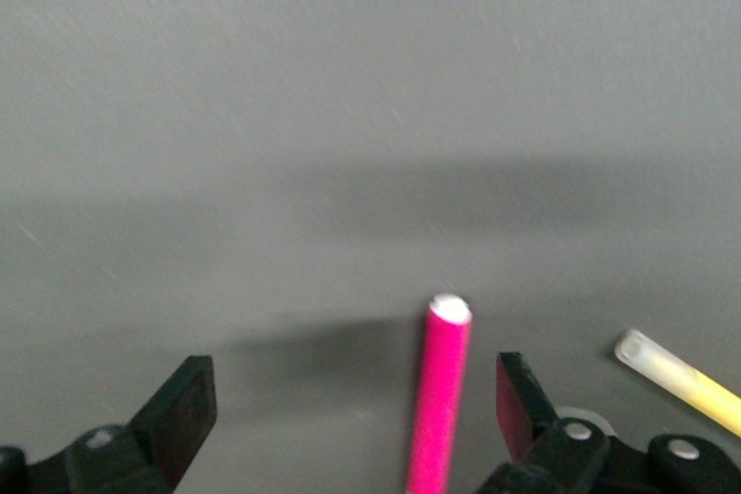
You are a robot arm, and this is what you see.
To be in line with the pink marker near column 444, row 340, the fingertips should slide 3.4 centimeters right.
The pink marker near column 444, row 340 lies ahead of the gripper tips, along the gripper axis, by 4.0 centimeters.
